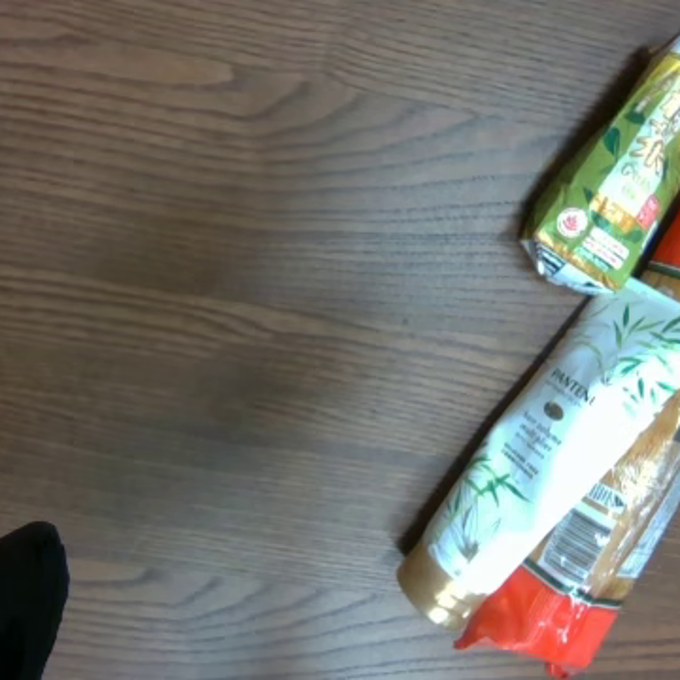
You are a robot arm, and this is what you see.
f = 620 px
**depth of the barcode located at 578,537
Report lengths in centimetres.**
33 cm

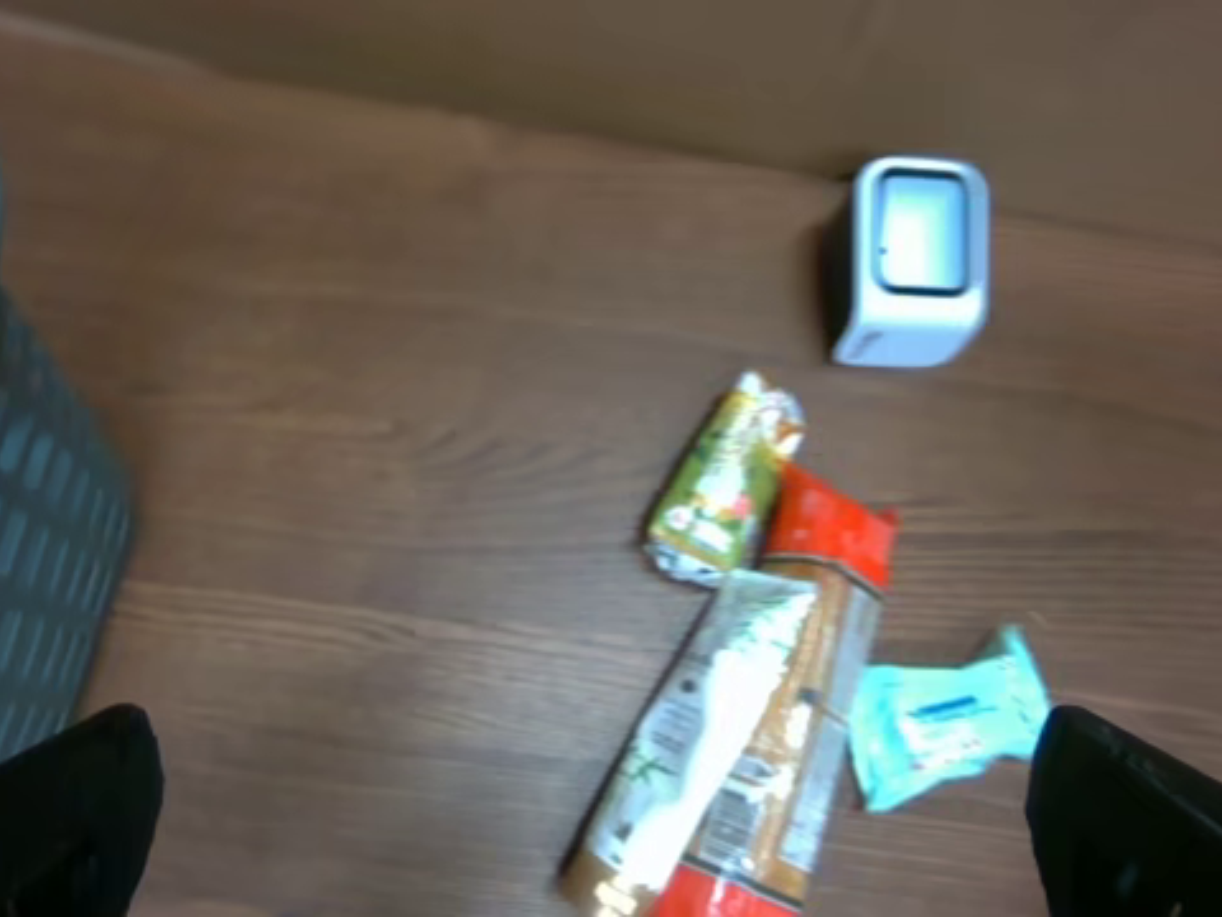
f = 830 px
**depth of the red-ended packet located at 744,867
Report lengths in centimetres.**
43 cm

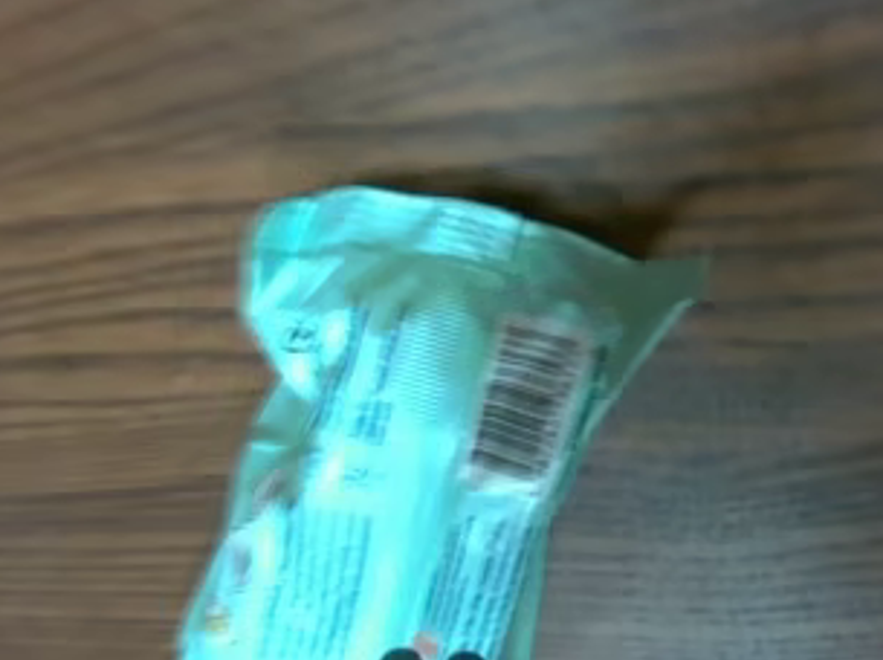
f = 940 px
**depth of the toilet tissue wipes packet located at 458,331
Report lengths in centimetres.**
14 cm

